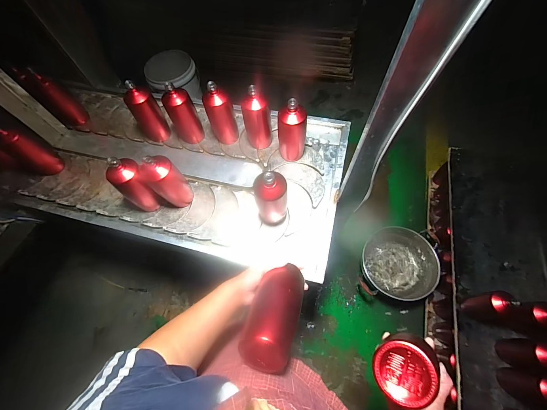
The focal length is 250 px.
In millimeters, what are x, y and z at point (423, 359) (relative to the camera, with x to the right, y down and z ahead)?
(182, 188, 306)

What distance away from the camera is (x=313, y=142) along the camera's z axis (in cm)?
85.2

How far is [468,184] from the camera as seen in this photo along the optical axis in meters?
1.13

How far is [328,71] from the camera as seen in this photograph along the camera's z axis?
5.790 ft

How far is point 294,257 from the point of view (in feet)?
2.26

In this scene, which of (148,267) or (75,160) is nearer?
(75,160)

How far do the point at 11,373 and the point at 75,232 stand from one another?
0.75 meters

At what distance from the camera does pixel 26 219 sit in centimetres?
87.8

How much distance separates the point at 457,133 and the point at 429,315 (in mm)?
1089

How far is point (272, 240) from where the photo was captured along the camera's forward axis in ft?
2.35

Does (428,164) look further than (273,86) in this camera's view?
No

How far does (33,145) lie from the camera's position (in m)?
0.80

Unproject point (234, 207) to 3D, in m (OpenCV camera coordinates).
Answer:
(-0.118, 0.009, 0.763)

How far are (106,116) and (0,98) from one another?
0.915ft

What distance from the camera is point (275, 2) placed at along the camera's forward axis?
5.214 ft

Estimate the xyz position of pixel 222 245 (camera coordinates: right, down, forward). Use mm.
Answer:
(-147, 115, 720)

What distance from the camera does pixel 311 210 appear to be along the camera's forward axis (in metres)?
0.74

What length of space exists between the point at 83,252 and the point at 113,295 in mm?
318

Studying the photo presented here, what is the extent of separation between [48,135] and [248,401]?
110.4 cm

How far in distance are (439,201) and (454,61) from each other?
2.711 feet

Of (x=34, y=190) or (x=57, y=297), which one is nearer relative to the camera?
(x=34, y=190)

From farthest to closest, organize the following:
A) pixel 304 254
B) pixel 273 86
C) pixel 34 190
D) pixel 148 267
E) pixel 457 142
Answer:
1. pixel 273 86
2. pixel 457 142
3. pixel 148 267
4. pixel 34 190
5. pixel 304 254

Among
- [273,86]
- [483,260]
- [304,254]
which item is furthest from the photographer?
[273,86]
